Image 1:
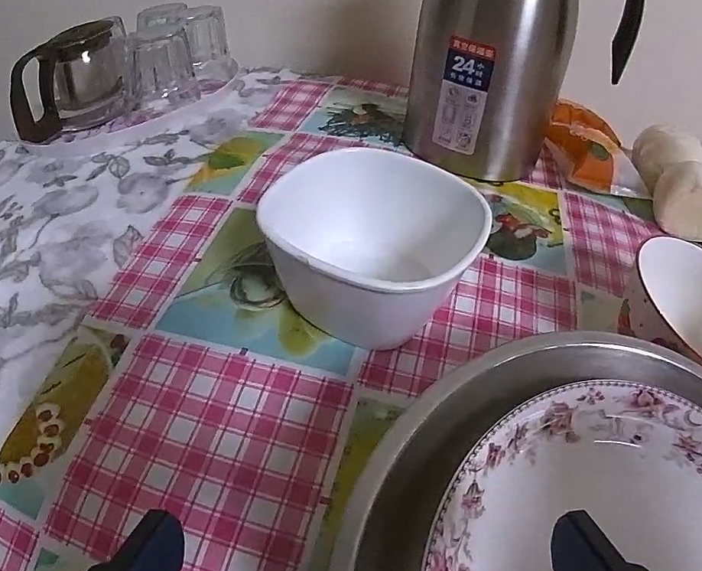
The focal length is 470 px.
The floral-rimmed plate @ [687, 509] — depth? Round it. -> About 15 centimeters
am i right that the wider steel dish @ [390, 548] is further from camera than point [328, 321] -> No
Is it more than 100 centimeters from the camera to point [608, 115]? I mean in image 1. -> No
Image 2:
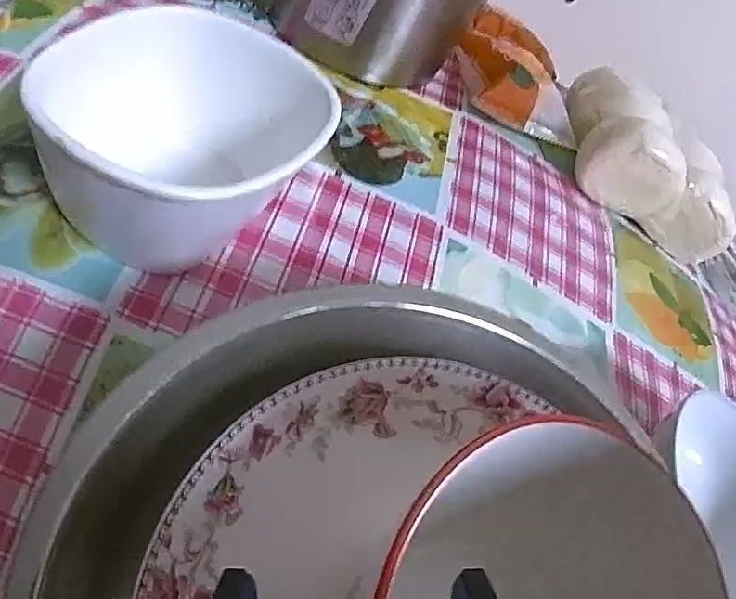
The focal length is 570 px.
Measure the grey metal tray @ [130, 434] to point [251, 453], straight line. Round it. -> About 3 centimeters
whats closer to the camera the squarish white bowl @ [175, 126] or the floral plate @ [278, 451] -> The floral plate
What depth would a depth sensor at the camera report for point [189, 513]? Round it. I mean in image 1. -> About 18 centimeters
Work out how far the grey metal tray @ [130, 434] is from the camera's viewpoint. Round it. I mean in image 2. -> About 12 centimeters
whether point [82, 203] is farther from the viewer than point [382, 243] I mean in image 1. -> Yes
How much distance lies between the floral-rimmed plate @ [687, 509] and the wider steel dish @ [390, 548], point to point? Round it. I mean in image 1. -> About 15 centimeters
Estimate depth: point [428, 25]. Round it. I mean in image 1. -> About 33 centimeters
